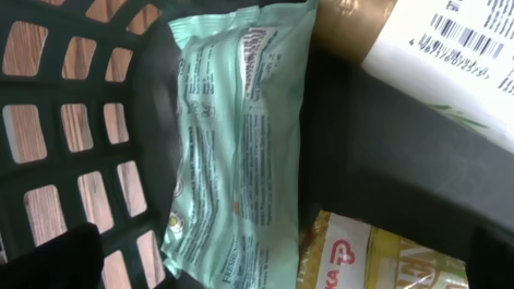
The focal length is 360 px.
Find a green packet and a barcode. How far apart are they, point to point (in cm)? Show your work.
Green packet: at (231, 237), depth ≈ 14.8 cm
Barcode: at (453, 31), depth ≈ 12.1 cm
Difference across the image ≈ 11.2 cm
Depth difference = 14.8 - 12.1 = 2.7 cm
Straight-line distance = √(difference across the image² + depth difference²) = √(11.2² + 2.7²) = 11.5 cm
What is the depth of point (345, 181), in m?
0.18
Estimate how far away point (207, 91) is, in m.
0.15
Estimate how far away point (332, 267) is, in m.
0.13
